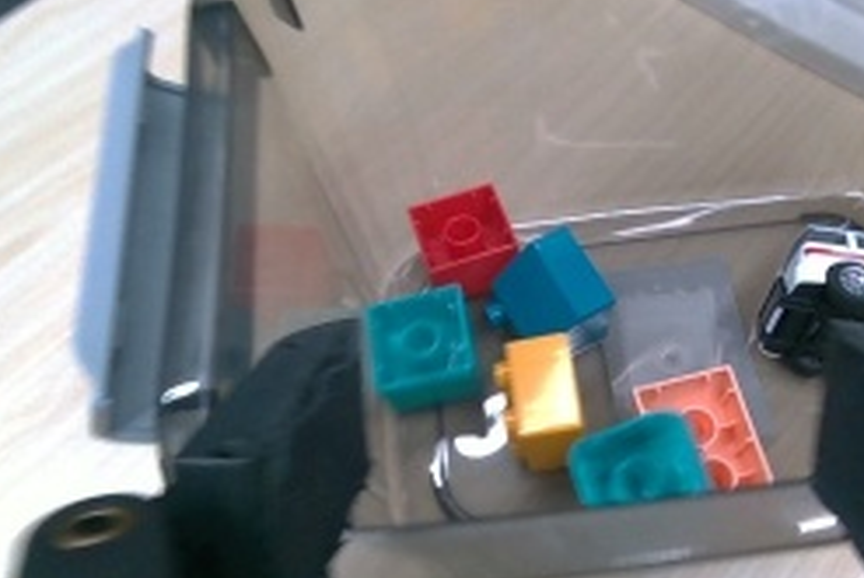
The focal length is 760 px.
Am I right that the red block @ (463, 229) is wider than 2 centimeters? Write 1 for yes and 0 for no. 1
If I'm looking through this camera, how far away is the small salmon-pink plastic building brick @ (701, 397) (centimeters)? Roughly 23.6 centimeters from the viewpoint.
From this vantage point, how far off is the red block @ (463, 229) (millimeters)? Its depth is about 265 millimeters.
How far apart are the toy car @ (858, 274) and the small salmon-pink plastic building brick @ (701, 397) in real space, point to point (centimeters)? roughly 6.0 centimeters
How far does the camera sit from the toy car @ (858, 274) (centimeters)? It's about 23.1 centimeters away.
